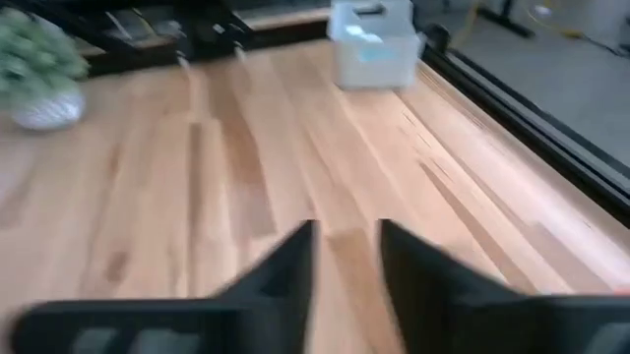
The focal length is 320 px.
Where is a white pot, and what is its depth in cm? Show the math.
Pixel: (51, 112)
Edge pixels: (45, 97), (55, 128)
Span in the image = √((55 - 45)² + (128 - 97)²) = 33 px
Real span ≈ 4.6 cm
Distance from the camera = focal length · real span / span in the image = 320 · 4.6 / 33 = 44.6 cm
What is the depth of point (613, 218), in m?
0.315
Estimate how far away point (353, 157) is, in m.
0.395
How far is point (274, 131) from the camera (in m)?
0.441
